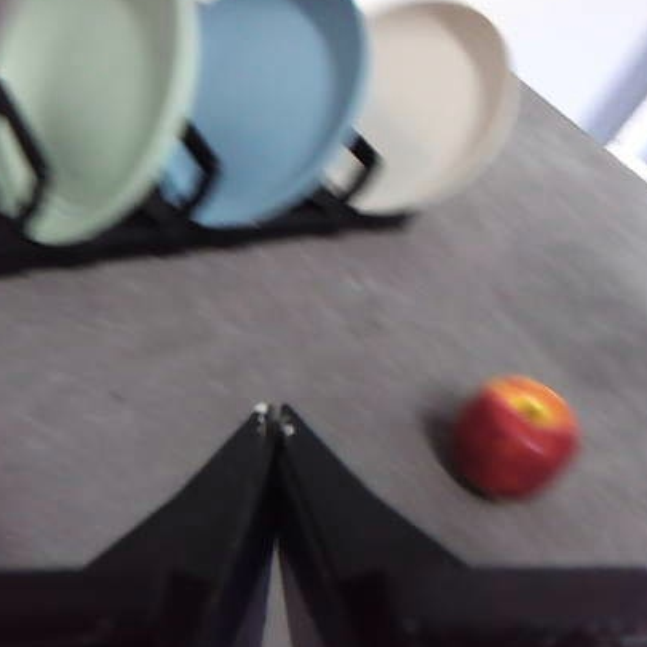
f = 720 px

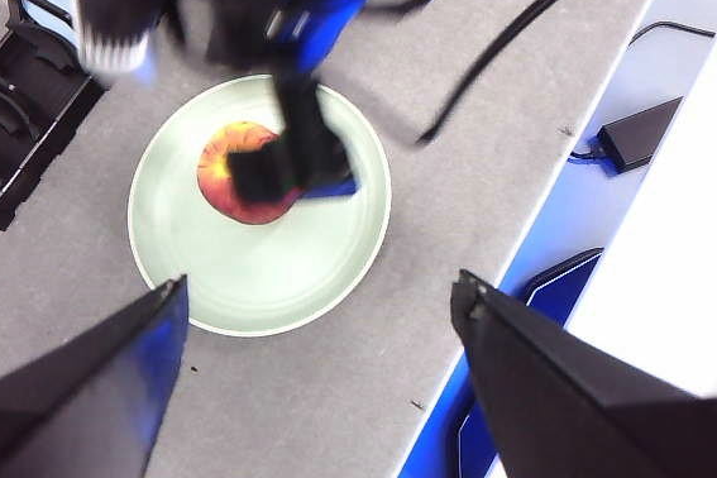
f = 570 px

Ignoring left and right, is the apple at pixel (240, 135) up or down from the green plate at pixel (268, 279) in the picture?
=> up
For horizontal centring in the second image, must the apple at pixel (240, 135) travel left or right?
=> right
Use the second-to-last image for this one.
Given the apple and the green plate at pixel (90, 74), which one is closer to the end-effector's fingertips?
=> the apple
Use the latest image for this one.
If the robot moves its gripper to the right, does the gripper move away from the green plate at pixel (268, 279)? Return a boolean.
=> true
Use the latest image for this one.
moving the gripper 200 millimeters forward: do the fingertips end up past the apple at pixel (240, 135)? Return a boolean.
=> false
